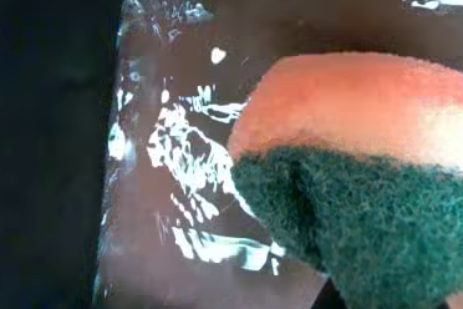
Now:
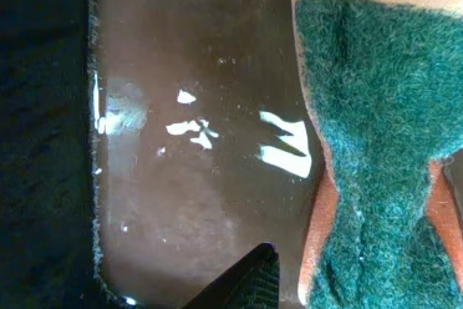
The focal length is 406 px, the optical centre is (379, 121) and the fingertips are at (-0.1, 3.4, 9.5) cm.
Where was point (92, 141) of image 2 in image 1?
[105, 187]
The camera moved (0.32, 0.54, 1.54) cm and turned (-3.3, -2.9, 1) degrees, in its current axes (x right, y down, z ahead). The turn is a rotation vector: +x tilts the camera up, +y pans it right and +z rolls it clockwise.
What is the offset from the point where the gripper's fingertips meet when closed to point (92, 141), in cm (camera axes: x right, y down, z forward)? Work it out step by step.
Same point in image 1: (105, 187)
Lens distortion: small
Corrected for the turn = (105, 187) rotated by (3.3, 2.9, -1) degrees = (137, 166)
Disparity in x = 137 - 92 = 45 px
Pixels from centre = 137 - 379 = -242 px
Depth = (focal length × move right - pixels from centre × move ahead) / disparity = (406 × 0.32 - (-242) × 1.54) / 45 = (129.92 - (-372.68)) / 45 = 502.6 / 45 = 11.2 cm
Right of the camera = (x - centre x) × depth / focal length = (92 - 379) × 11.2 / 406 = -7.9 cm
Down from the camera = (y - centre y) × depth / focal length = (141 - 121) × 11.2 / 406 = 0.6 cm
Offset = (right, down, depth) - fingertips = (-7.9, 0.6, 11.2) - (-0.1, 3.4, 9.5) = (-7.8, -2.8, 1.7) cm
Is that point where the fingertips would close? no
